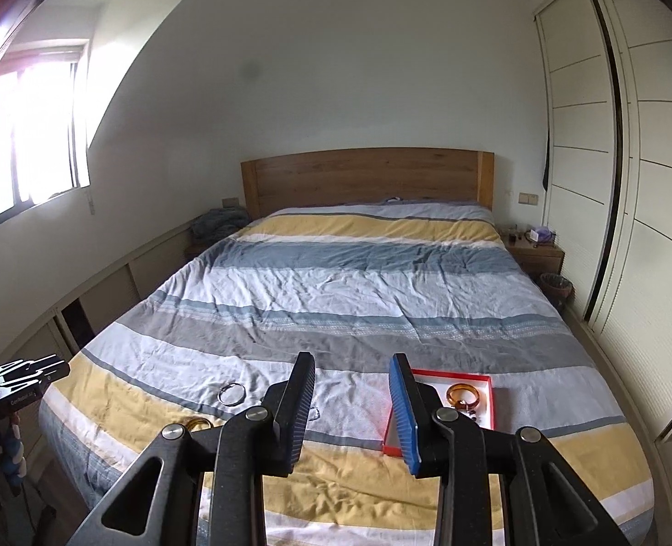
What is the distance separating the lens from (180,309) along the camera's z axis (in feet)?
3.20

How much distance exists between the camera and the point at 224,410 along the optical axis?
55.3 cm

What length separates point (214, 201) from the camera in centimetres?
226.5

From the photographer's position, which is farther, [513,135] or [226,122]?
[226,122]

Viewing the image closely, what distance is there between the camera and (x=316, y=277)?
1.15 metres

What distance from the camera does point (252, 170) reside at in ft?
6.70

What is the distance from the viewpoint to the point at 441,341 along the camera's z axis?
0.71 m

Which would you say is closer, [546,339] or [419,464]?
[419,464]

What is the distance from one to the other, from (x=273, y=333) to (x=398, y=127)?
1634 millimetres

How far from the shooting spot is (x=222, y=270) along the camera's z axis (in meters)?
1.31

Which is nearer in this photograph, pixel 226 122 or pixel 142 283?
pixel 142 283

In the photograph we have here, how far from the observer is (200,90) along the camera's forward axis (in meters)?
1.82

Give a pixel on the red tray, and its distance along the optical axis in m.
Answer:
[487,405], 0.487 m

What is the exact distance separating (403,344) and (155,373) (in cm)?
71.0

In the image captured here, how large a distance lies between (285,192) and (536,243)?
1.87 meters

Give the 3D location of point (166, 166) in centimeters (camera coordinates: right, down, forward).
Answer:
(-127.5, -81.2, 173.6)

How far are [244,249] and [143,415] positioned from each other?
114.5 cm

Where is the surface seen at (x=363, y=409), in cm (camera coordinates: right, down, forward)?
(5.5, 28.7, 54.3)
